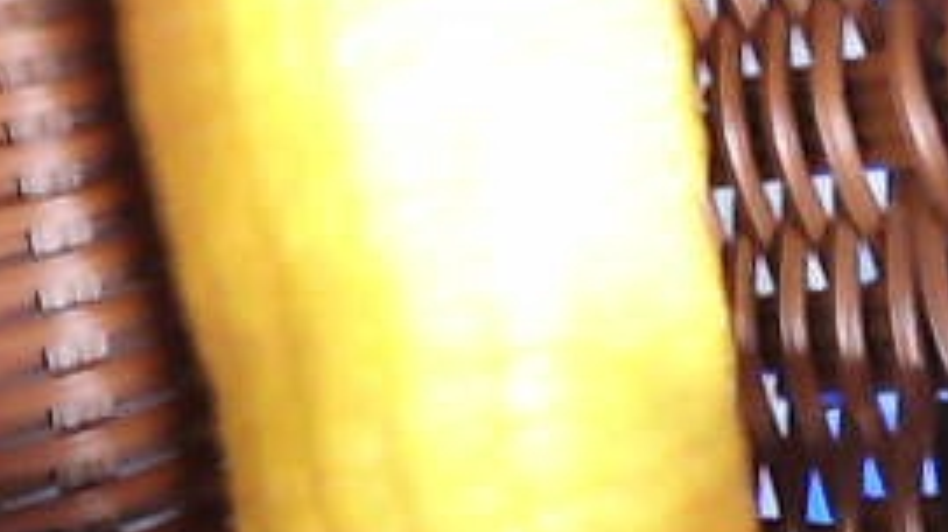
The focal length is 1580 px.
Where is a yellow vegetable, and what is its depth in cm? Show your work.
Pixel: (407, 50)
Endpoints: (216, 389), (726, 317)
Size in pixels = √((726 − 216)² + (389 − 317)²) = 515 px
Physical size ≈ 4.3 cm
Depth = focal length × physical size / size in pixels = 1580 × 4.3 / 515 = 13.2 cm
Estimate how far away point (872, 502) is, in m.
0.144
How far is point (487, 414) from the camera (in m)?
0.123
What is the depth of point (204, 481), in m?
0.155
